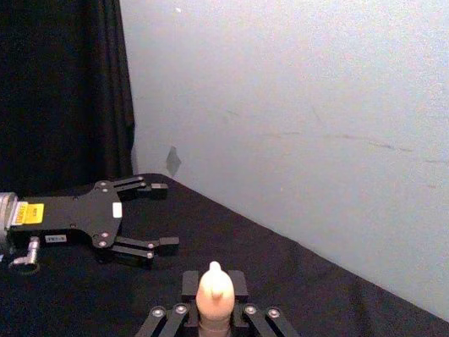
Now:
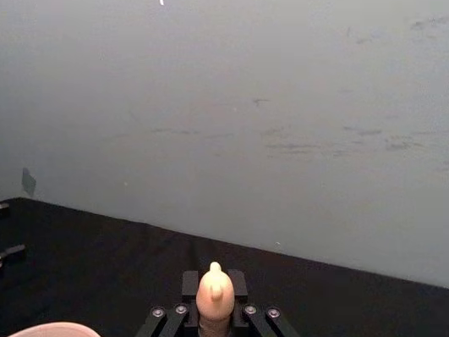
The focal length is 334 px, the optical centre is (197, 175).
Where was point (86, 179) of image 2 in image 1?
[235, 173]
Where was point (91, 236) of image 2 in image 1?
[230, 237]
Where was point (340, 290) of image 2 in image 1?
out of view
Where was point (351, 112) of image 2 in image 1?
out of view
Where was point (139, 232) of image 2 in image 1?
[286, 249]
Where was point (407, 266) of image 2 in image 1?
out of view
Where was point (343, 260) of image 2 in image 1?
out of view
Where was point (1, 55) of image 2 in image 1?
[180, 29]
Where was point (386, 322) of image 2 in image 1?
out of view
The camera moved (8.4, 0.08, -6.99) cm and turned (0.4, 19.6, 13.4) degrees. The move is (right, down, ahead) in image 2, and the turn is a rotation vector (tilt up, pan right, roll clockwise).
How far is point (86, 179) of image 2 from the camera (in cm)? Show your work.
Same point in image 1: (235, 173)
Lens distortion: small
Corrected for the turn = (235, 173) rotated by (-0.4, -19.6, -13.4) degrees = (119, 180)
Disparity in x = 119 − 86 = 33 px
Pixels from centre = 119 − 197 = -78 px
Depth = (focal length × move right − pixels from centre × move ahead) ÷ disparity = (334 × 8.4 − (-78) × (-6.99)) ÷ 33 = (2805.6 − 545.22) ÷ 33 = 2260.38 ÷ 33 = 68.5 cm
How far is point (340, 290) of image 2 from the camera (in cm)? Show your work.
Same point in image 1: out of view, so can't triangulate
Depth ≈ 39.0 cm
